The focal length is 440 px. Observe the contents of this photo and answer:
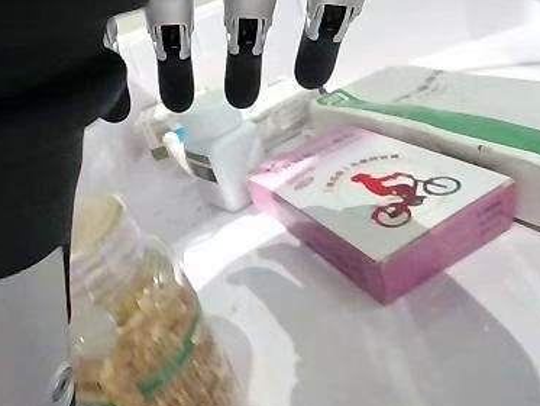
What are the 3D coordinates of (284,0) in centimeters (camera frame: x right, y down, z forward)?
(1.1, -17.4, 39.4)

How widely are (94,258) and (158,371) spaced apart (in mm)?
44

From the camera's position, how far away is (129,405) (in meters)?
0.145

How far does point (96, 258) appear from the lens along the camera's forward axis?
140 millimetres

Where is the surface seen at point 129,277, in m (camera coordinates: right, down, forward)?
(-0.048, 0.026, 0.148)

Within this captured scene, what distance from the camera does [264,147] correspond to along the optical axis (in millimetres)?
340

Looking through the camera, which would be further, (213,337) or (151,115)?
(151,115)

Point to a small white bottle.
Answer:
(214, 154)

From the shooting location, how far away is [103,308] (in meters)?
0.142

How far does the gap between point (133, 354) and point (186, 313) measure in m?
0.023

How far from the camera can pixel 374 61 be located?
1.344 ft

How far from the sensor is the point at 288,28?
0.402m

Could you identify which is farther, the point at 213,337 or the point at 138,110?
the point at 138,110

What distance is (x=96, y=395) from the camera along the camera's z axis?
0.467 feet

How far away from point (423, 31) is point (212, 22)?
18.1 centimetres

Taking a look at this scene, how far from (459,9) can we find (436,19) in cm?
1.8

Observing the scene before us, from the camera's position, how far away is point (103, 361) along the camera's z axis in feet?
0.460

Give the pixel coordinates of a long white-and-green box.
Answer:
(513, 139)

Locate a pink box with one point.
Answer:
(382, 206)
